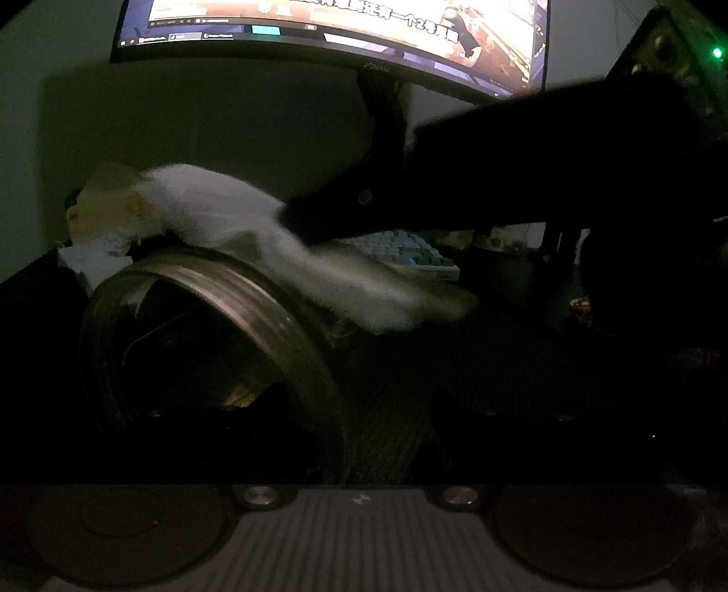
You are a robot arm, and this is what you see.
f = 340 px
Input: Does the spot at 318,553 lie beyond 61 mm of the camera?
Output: No
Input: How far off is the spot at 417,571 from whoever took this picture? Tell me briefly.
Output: Roughly 42 mm.
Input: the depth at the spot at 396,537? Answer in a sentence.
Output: It's about 49 mm away.
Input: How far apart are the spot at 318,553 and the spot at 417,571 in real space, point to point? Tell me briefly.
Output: Estimated: 16 mm.
